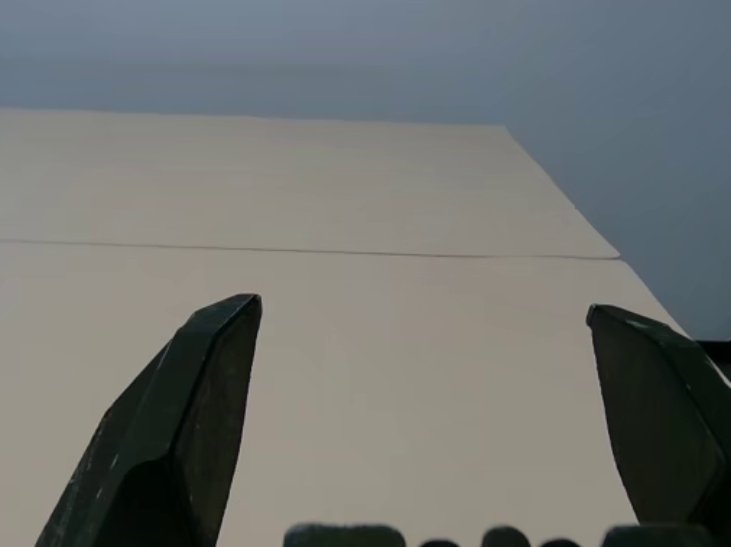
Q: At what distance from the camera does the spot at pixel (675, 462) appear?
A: The distance from the camera to the spot at pixel (675, 462) comes out to 3.3 inches.
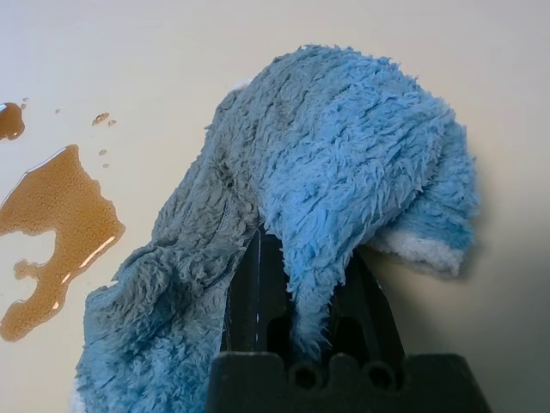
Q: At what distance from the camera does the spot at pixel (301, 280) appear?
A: The distance from the camera to the spot at pixel (301, 280) comes out to 3.3 inches.
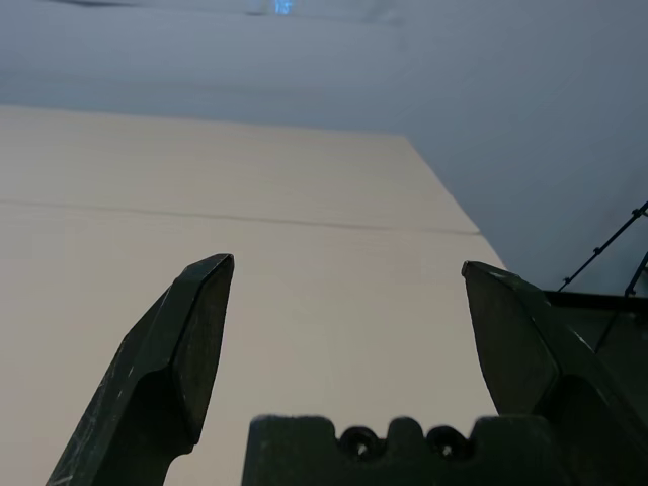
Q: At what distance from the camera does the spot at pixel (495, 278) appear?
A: The distance from the camera to the spot at pixel (495, 278) comes out to 4.0 inches.
